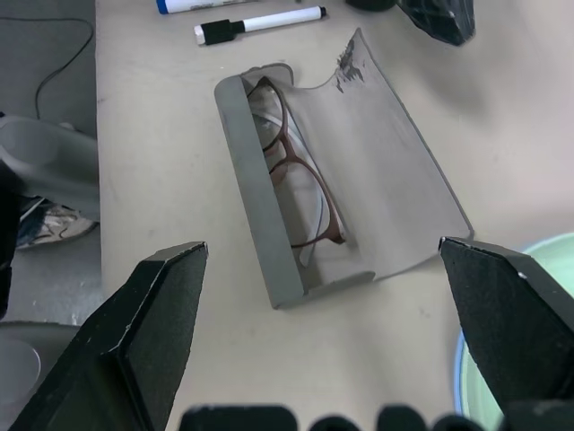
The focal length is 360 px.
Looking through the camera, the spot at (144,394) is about 2.5 inches away.
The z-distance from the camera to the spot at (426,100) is 10.3 inches.
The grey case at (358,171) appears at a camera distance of 9.2 inches.
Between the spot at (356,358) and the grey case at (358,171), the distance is 4.6 inches.
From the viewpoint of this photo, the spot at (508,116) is 10.2 inches away.
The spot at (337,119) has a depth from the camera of 9.9 inches.
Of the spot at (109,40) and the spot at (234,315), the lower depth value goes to the spot at (234,315).
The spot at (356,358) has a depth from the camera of 7.5 inches.
